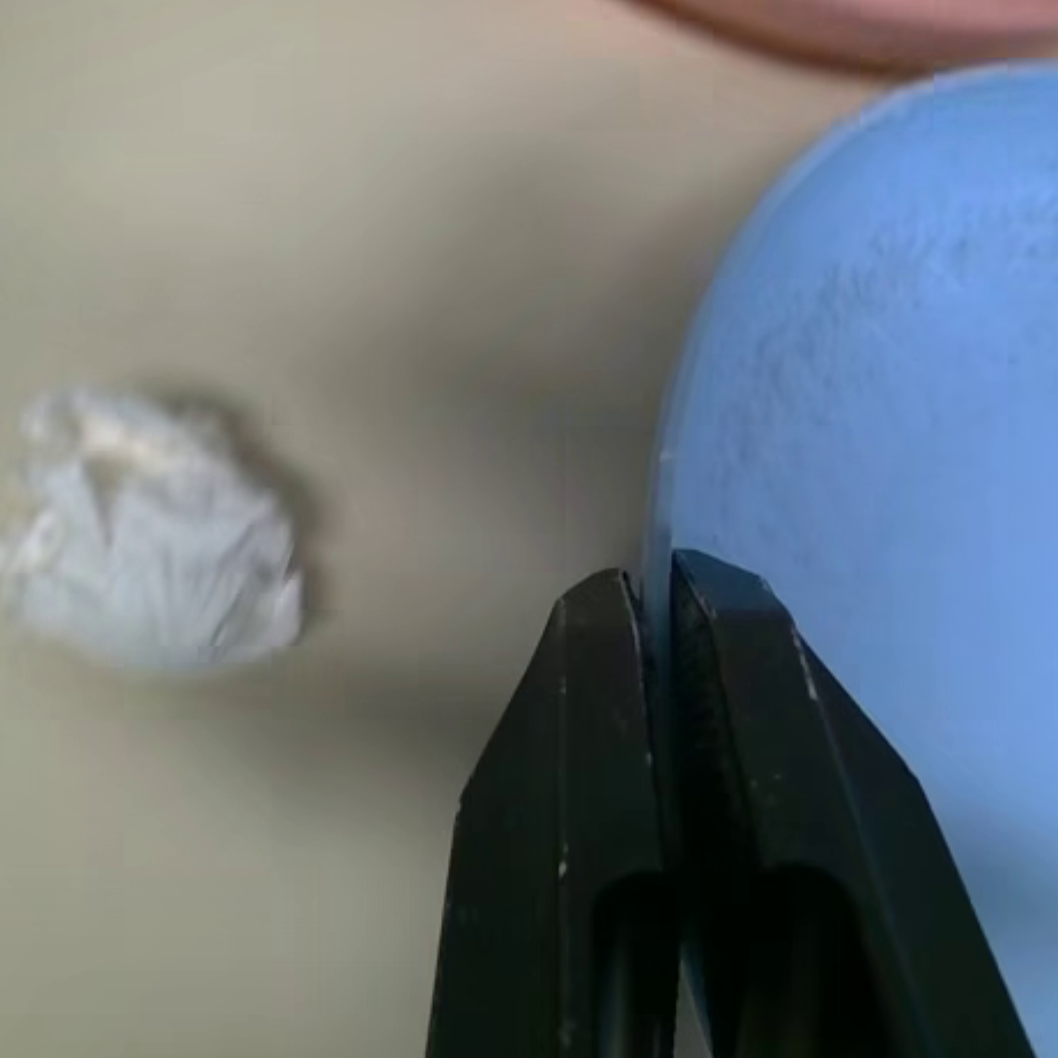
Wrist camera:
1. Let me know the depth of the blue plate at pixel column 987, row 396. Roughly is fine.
Roughly 6 inches.
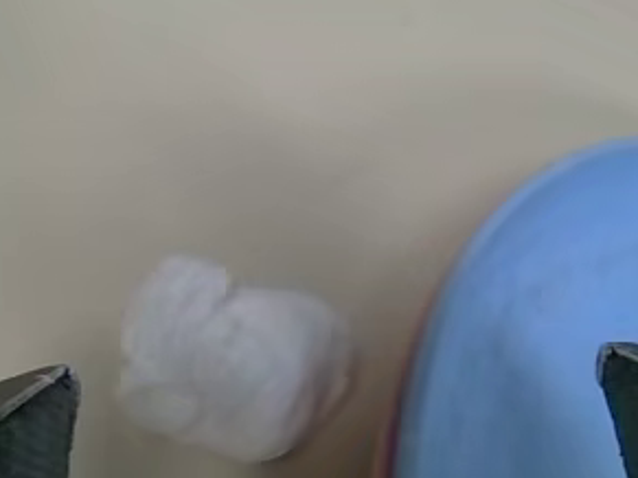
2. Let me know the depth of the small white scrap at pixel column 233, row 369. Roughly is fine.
Roughly 5 inches.
